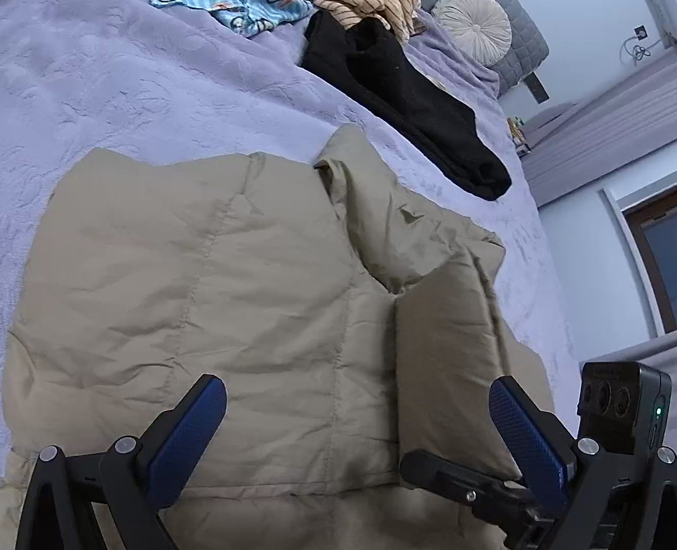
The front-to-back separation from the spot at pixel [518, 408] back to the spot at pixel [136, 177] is 0.062 m.
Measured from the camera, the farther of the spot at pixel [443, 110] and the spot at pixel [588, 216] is the spot at pixel [588, 216].
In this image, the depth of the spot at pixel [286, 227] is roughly 0.201 m.
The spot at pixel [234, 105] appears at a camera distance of 0.264 m.
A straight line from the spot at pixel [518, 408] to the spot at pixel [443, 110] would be 0.649 m long.
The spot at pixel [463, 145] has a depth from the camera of 0.531 m.
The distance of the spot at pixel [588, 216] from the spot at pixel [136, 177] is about 1.708 m.
